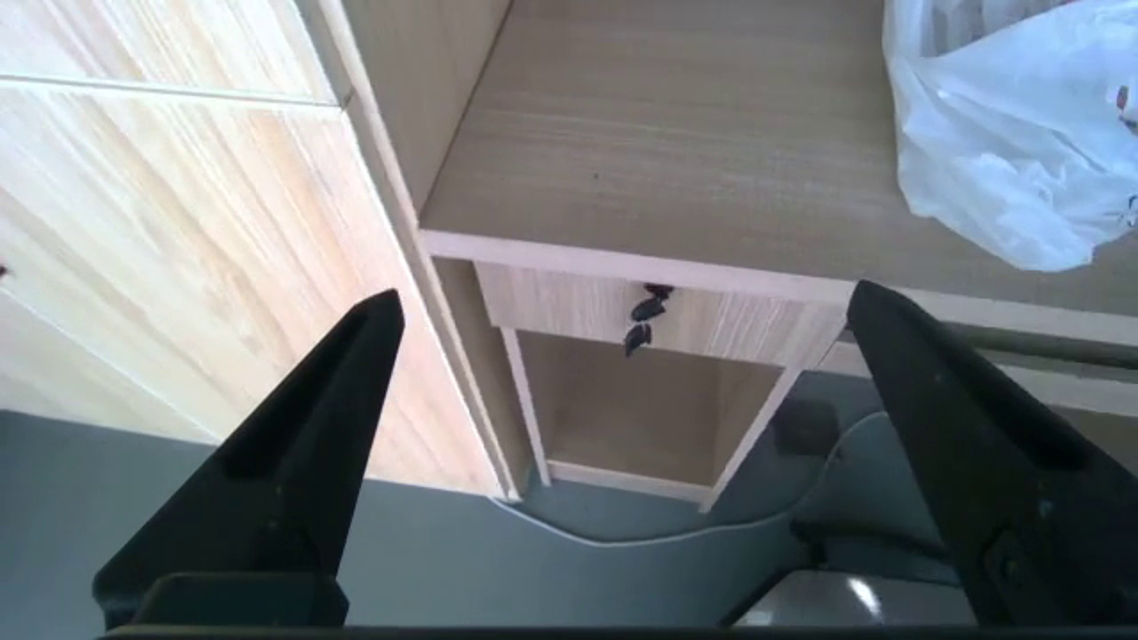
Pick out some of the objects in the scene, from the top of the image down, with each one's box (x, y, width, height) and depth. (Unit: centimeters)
1. white plastic bag: [884, 0, 254, 270], 34.7 cm
2. light wood cabinet: [0, 0, 517, 498], 38.1 cm
3. light wood cabinet: [420, 0, 718, 508], 40.7 cm
4. wooden drawer cabinet: [477, 263, 368, 105], 46.5 cm

